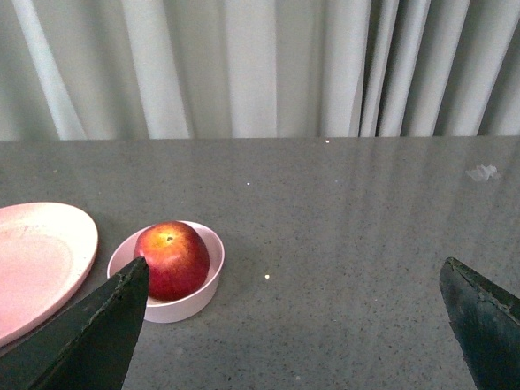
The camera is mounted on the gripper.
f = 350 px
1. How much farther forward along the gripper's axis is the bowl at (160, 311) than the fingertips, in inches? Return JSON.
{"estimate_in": 6.2}
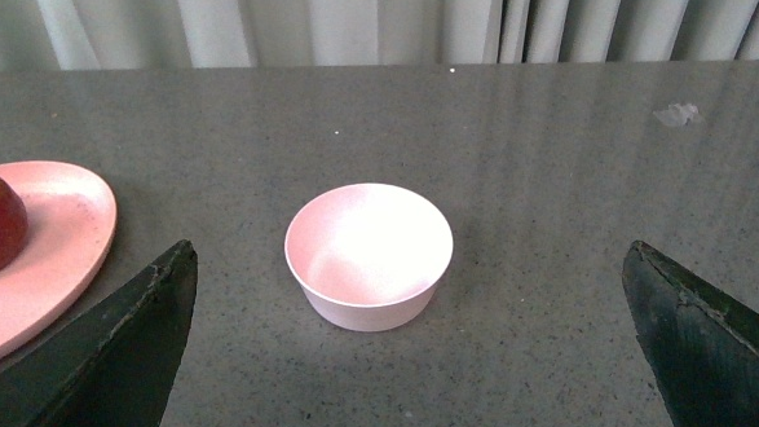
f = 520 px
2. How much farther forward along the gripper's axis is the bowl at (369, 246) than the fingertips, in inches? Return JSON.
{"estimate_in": 9.5}
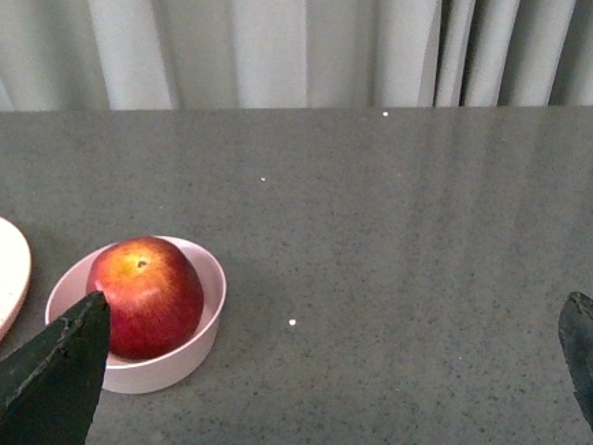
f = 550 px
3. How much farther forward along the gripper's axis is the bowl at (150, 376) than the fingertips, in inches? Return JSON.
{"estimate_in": 6.4}
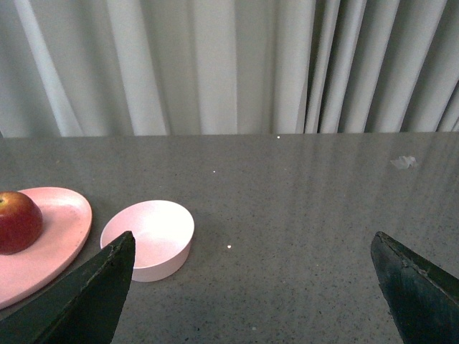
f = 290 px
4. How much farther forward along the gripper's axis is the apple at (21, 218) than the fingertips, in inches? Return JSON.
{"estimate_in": 9.1}
